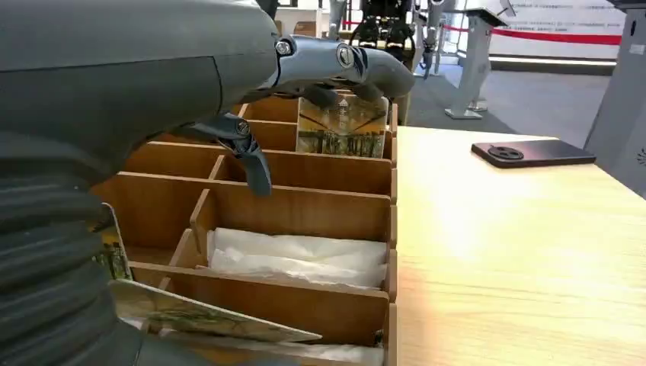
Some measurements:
**Question:** Report the depth value at pixel (x=618, y=162).
**Answer:** 3.8 feet.

**Question:** distance from camera to pixel (x=374, y=24)?
**Answer:** 6.3 feet.

**Question:** Distance from pixel (x=374, y=24) to pixel (x=398, y=16)?
**Answer:** 0.5 feet.

